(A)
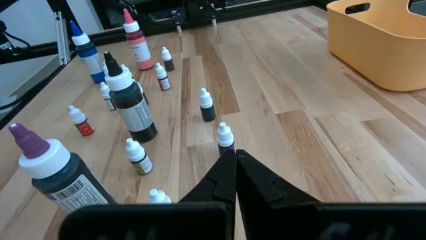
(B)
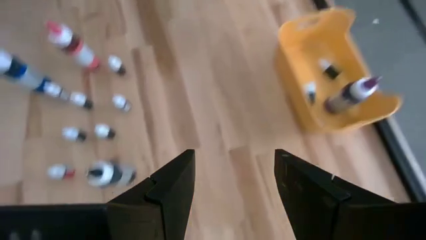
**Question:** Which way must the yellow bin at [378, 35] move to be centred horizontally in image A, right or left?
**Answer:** Left.

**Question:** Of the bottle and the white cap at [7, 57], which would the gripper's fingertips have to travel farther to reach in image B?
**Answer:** The white cap.

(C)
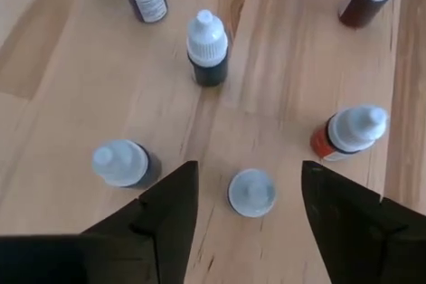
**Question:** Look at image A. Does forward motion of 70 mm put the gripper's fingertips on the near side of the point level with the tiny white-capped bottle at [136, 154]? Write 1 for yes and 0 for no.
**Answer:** 1

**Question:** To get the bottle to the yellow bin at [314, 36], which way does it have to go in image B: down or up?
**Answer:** Up.

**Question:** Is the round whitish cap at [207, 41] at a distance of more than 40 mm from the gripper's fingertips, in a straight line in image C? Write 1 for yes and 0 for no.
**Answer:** 1

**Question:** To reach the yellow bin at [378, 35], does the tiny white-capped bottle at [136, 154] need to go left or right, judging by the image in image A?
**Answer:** Right.

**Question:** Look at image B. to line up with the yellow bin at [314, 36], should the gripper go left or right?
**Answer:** Right.

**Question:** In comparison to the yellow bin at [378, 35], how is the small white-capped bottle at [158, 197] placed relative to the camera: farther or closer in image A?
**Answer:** Closer.

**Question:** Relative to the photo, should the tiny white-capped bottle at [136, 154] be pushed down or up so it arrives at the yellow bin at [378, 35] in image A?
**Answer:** Up.

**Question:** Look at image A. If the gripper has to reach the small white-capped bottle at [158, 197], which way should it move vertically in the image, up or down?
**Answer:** Down.

